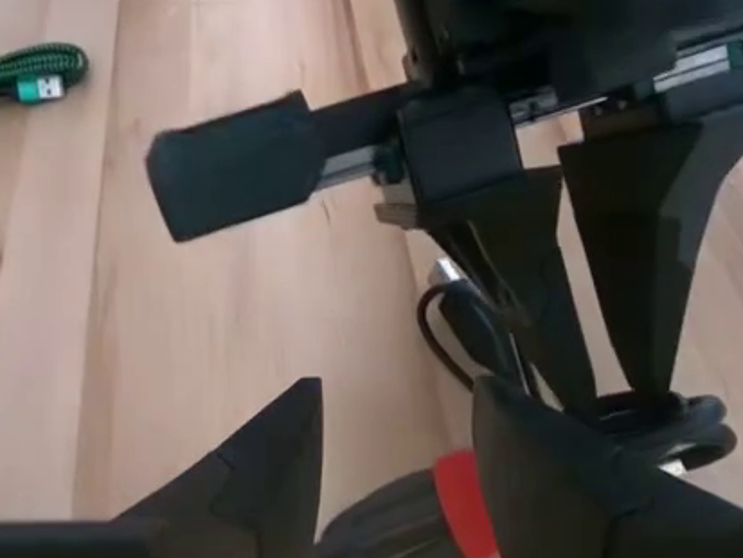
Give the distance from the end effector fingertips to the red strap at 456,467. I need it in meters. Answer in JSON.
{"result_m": 0.062}
